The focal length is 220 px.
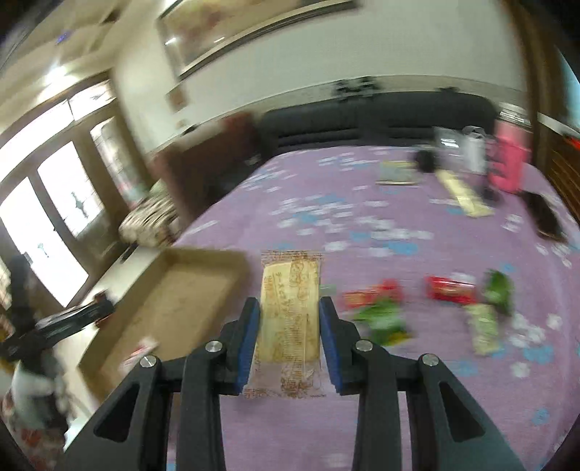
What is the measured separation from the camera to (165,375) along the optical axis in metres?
0.062

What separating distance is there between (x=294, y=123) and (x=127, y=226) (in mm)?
2059

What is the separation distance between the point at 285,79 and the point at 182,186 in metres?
1.153

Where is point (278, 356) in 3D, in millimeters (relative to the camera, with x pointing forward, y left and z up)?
(106, 6, -58)

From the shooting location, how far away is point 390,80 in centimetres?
110.9

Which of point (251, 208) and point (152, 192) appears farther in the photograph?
point (152, 192)

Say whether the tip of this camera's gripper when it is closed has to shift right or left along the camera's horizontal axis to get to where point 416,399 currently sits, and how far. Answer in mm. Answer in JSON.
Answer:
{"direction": "right", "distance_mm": 43}

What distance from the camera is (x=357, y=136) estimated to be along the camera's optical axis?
1262 mm

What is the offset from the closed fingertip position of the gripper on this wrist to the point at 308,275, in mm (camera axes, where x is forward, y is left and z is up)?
(3, -10, 18)

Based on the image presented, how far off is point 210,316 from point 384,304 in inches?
7.47

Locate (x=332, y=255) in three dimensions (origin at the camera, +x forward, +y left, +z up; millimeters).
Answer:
(312, -61, -14)

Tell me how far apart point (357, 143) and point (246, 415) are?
1444mm

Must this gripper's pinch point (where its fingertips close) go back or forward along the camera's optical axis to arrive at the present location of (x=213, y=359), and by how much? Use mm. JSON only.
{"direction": "back", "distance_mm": 59}

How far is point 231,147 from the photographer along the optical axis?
61.06 inches

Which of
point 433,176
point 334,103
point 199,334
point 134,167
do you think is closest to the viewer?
point 199,334

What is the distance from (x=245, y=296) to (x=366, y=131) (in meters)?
1.329

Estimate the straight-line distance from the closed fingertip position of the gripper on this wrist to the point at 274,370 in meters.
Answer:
0.040

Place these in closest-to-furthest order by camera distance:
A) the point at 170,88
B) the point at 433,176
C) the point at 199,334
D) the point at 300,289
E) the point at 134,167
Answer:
the point at 300,289, the point at 199,334, the point at 433,176, the point at 170,88, the point at 134,167

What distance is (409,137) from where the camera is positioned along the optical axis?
3.594ft

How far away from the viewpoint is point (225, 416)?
17.1cm

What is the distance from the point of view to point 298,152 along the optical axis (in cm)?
70.3

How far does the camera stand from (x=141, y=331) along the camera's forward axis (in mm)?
278

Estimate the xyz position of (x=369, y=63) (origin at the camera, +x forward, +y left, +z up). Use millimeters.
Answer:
(1084, -550, 1256)

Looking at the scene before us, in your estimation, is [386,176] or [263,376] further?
[386,176]

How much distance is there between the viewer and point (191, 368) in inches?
2.48

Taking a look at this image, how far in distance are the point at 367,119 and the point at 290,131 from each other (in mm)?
567
